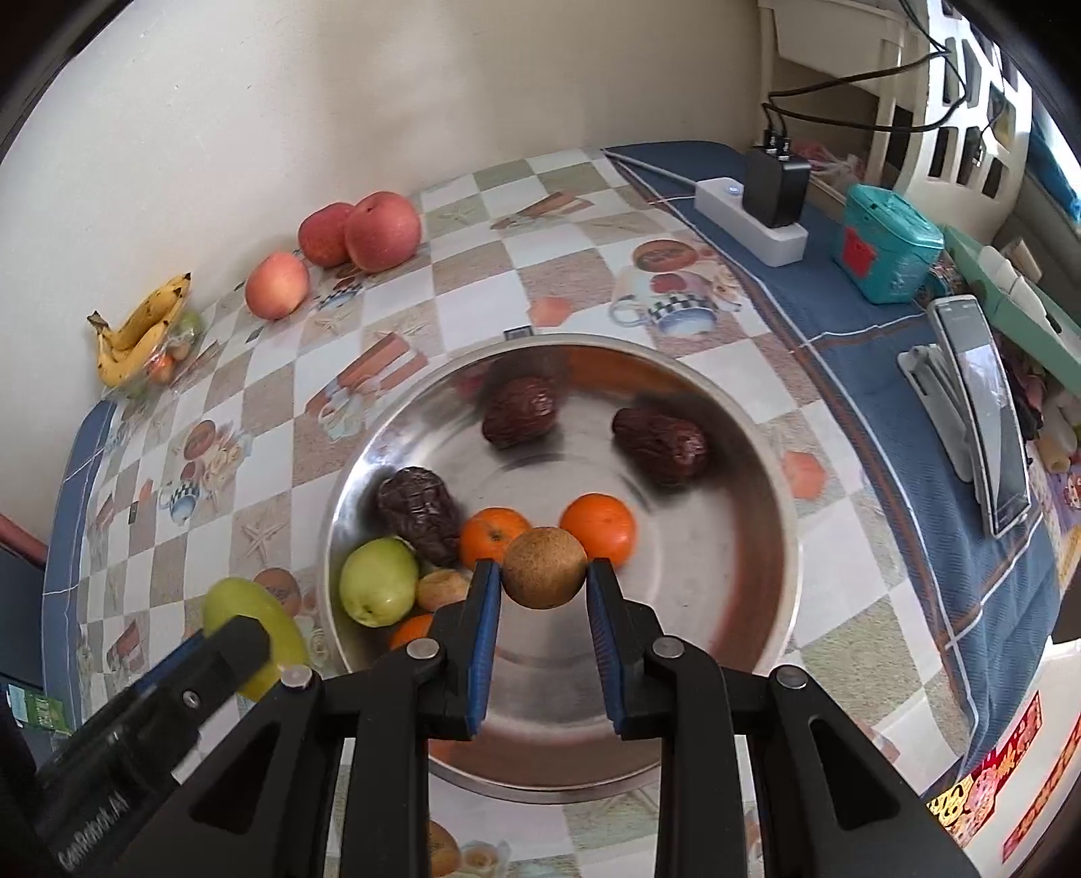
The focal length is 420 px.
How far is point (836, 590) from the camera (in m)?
0.164
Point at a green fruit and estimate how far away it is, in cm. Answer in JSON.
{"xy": [377, 586], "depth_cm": 17.0}
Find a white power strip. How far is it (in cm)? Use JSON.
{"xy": [718, 196], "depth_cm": 28.6}
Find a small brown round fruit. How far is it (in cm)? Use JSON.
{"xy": [546, 562], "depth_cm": 11.5}
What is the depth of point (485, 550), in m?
0.179
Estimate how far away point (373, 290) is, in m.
0.324
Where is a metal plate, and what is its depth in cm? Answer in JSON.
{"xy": [715, 562], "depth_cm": 18.3}
